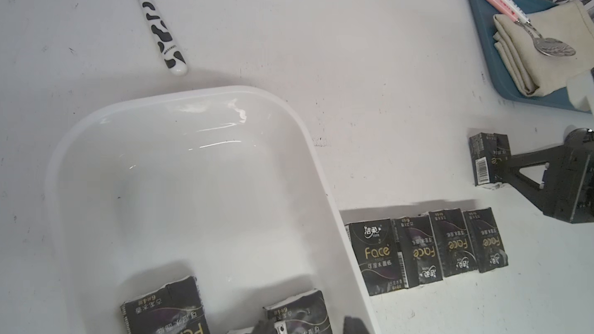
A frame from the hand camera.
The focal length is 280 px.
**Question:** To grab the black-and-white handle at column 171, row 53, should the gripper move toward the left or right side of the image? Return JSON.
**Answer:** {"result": "left"}

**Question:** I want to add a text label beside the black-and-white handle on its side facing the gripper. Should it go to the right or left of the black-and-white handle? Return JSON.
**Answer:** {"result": "right"}

